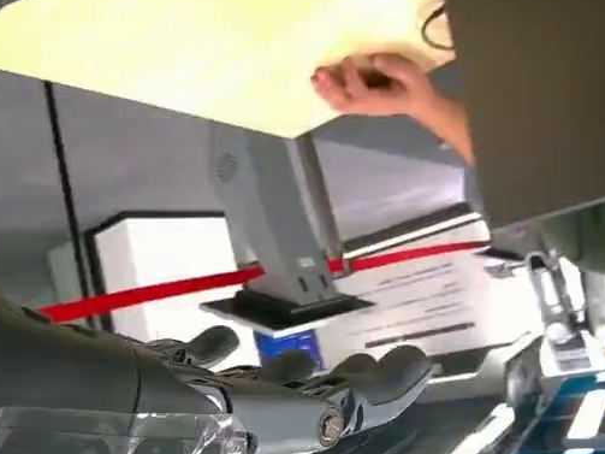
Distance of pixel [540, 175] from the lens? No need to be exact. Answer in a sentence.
Along the camera's viewing axis, pixel [540, 175] is 13 in out.
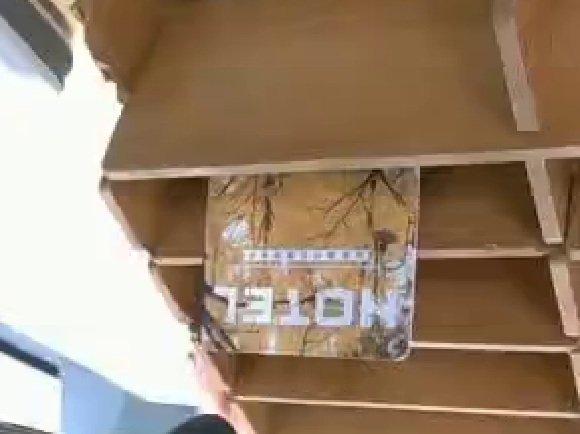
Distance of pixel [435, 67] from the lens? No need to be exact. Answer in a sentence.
Along the camera's viewing axis, pixel [435, 67] is 7 in out.
